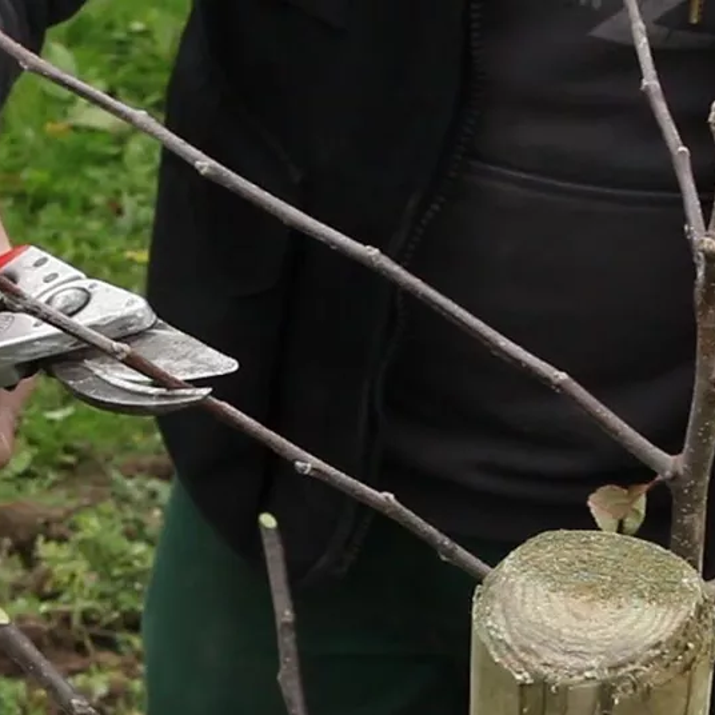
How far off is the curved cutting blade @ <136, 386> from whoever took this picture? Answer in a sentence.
The distance from the camera to the curved cutting blade @ <136, 386> is 0.848 meters.
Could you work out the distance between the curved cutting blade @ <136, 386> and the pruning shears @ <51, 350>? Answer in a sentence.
The curved cutting blade @ <136, 386> and the pruning shears @ <51, 350> are 0.045 meters apart.
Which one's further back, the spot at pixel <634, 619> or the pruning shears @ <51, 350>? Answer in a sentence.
Between the spot at pixel <634, 619> and the pruning shears @ <51, 350>, the object deeper in the scene is the pruning shears @ <51, 350>.
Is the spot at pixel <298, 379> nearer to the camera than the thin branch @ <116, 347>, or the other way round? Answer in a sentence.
The nearer to the camera, of the thin branch @ <116, 347> and the spot at pixel <298, 379>, is the thin branch @ <116, 347>.
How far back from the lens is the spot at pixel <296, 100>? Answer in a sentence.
Measured from the camera, the spot at pixel <296, 100> is 1.047 meters away.
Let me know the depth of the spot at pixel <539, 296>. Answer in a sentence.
The spot at pixel <539, 296> sits 1.045 meters from the camera.
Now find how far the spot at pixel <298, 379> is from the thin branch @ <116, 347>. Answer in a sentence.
The distance from the thin branch @ <116, 347> to the spot at pixel <298, 379> is 0.396 meters.
